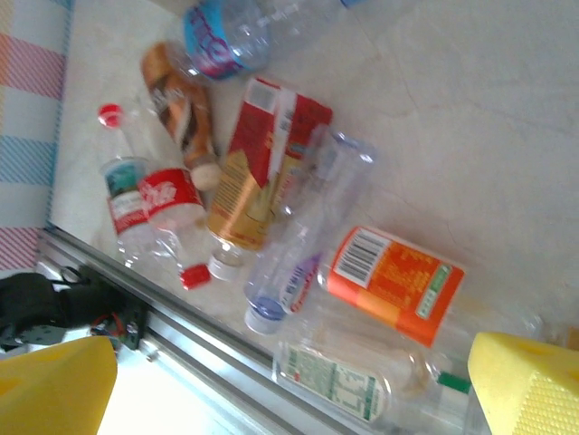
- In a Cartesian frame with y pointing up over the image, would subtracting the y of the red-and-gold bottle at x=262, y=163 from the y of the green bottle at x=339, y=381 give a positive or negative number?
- negative
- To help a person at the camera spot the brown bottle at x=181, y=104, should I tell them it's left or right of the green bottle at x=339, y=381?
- left
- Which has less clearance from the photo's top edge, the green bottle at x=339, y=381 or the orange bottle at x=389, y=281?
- the orange bottle
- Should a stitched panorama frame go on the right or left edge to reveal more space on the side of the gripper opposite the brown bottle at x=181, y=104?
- right
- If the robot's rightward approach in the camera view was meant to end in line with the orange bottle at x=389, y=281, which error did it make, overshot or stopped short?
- stopped short
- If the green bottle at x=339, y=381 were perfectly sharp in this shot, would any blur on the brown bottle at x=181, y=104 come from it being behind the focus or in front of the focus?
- behind the focus
